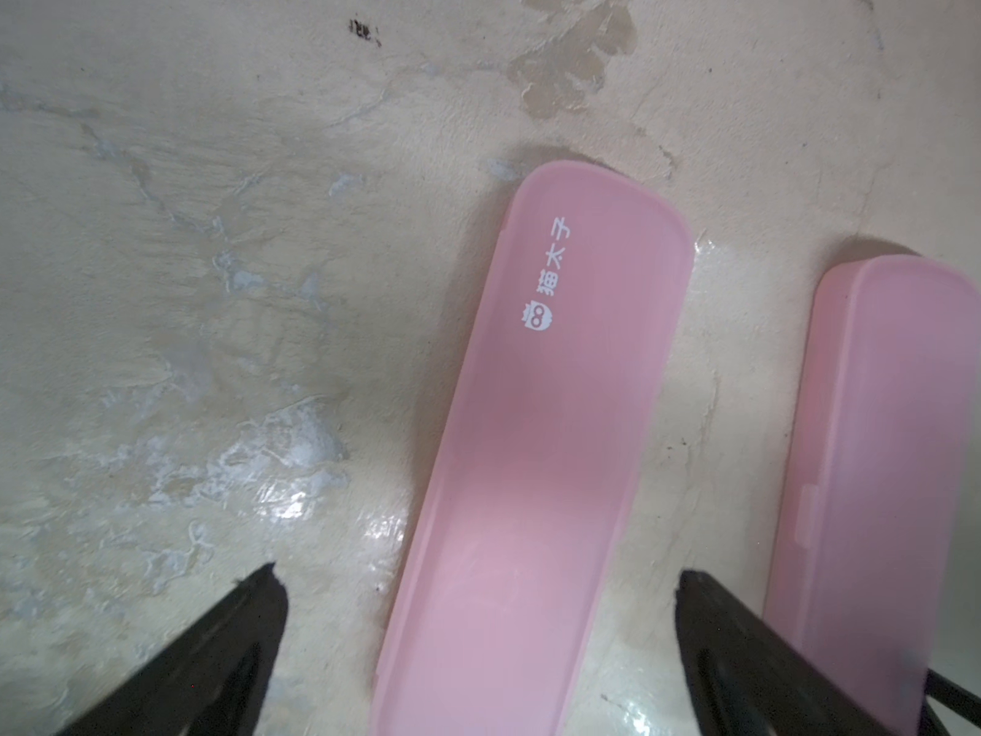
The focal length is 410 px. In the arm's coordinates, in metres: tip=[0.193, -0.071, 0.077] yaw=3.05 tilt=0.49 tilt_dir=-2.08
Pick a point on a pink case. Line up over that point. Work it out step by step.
Pink case: at (533, 479)
Where the gripper would land: (458, 510)
Gap right in the image ~ 0.027 m
Gap up in the image ~ 0.010 m
Image right, in the arm's axes = (cos(yaw), sin(yaw)) = (cos(3.05), sin(3.05)) = (-0.996, 0.091)
Image up, in the arm's axes = (-sin(yaw), cos(yaw)) = (-0.091, -0.996)
Move = gap right * image right + gap up * image up = 0.027 * (-0.996, 0.091) + 0.010 * (-0.091, -0.996) = (-0.028, -0.008) m
Target = tip + move = (0.193, -0.071) + (-0.028, -0.008) = (0.165, -0.079) m
Distance to move = sqrt((-0.028)**2 + (-0.008)**2) = 0.029 m
Lined up already (within 0.02 m)? 0.029 >= 0.02, so no
